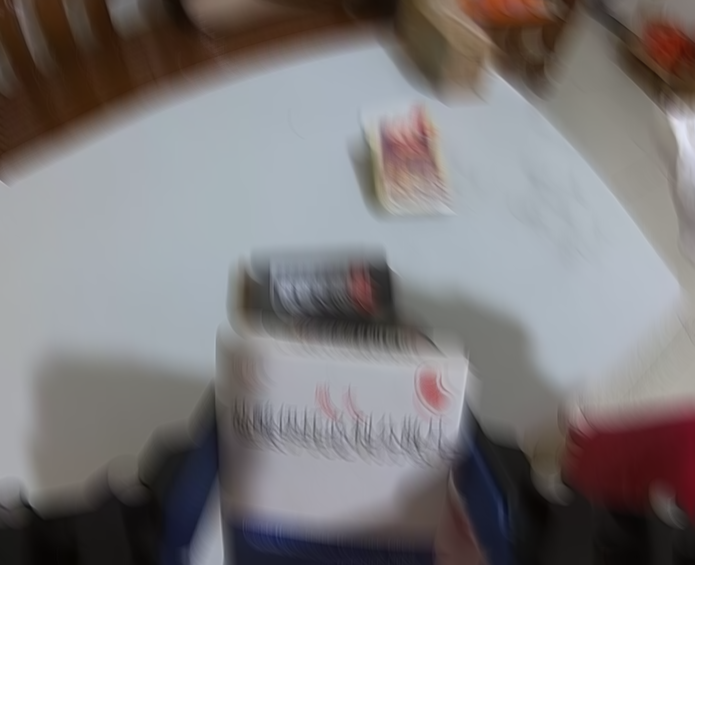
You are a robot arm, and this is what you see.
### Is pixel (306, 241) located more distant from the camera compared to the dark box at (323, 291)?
yes

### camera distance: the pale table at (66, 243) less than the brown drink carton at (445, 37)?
yes

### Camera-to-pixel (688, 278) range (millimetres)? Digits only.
987

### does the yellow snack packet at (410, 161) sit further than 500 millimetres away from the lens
no

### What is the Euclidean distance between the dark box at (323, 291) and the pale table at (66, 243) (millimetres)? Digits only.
245

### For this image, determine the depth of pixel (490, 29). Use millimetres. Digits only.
914

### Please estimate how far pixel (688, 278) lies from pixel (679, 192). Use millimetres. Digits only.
1321

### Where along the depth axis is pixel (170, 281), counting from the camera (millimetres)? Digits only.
311

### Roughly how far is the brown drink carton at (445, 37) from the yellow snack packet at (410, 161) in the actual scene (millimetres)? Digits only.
162

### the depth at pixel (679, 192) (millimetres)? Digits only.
84

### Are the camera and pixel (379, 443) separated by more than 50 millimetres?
yes

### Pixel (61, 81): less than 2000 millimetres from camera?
yes

